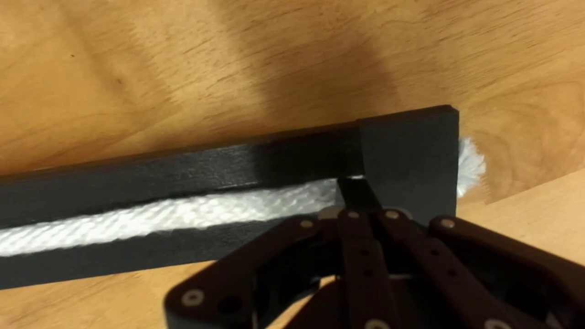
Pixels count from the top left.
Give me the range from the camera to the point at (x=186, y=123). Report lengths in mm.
Roughly 223 mm.
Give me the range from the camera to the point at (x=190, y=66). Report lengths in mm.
Roughly 210 mm.
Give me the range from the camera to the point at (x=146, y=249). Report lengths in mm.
Roughly 192 mm.
